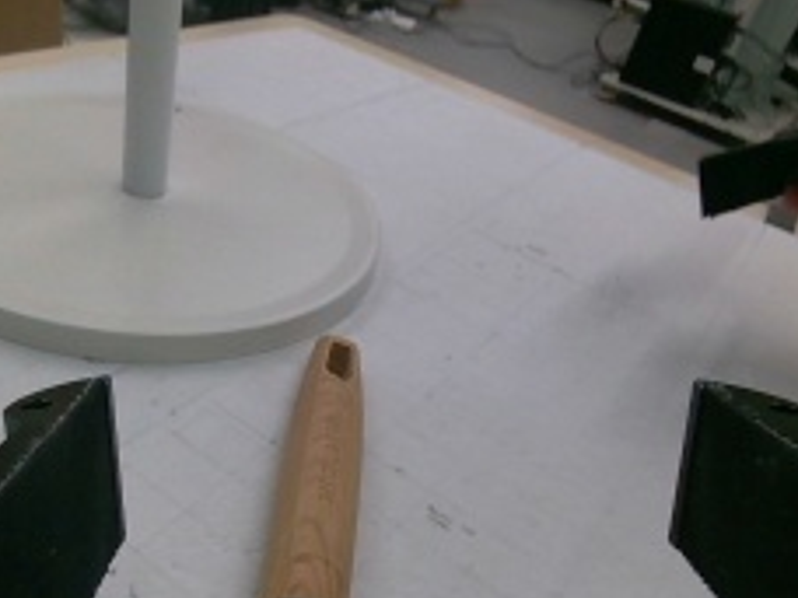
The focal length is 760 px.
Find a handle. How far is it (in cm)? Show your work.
Pixel: (313, 540)
Endpoints: (277, 490), (354, 500)
Size in pixels = sqrt((354 - 277)**2 + (500 - 490)**2) = 78 px
Physical size ~ 2.1 cm
Depth = focal length * physical size / size in pixels = 760 * 2.1 / 78 = 20.5 cm
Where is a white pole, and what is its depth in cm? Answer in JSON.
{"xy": [148, 103], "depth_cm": 29.6}
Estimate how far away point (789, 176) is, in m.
0.30
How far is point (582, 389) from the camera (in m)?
0.30
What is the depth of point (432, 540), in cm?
22.3
